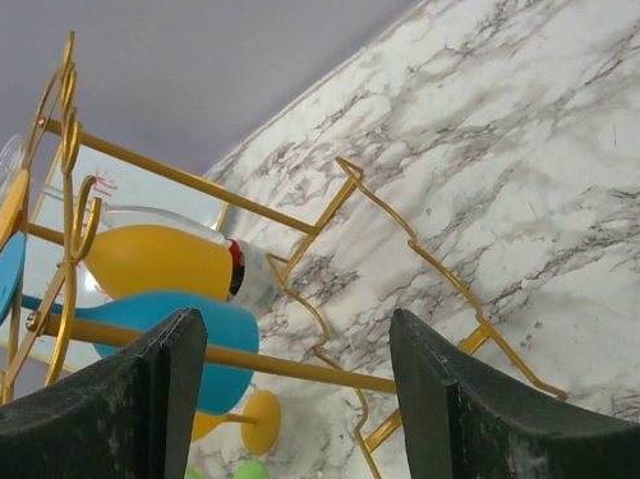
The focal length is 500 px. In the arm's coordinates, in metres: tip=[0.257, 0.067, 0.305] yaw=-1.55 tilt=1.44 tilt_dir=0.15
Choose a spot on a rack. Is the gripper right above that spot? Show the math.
Rack: at (285, 362)
Going straight down, the gripper lands at: (631, 435)
Error right in the image ≈ -0.122 m
Error up in the image ≈ 0.040 m
Image right, in the arm's axes = (cos(yaw), sin(yaw)) = (cos(-1.55), sin(-1.55)) = (0.021, -1.000)
Image up, in the arm's axes = (-sin(yaw), cos(yaw)) = (1.000, 0.021)
Move = error right * image right + error up * image up = -0.122 * (0.021, -1.000) + 0.040 * (1.000, 0.021) = (0.037, 0.123) m
Target = tip + move = (0.257, 0.067) + (0.037, 0.123) = (0.294, 0.190) m
Distance to move = sqrt(0.037^2 + 0.123^2) = 0.128 m
Lined up (within 0.02 m)? 0.128 >= 0.02, so no
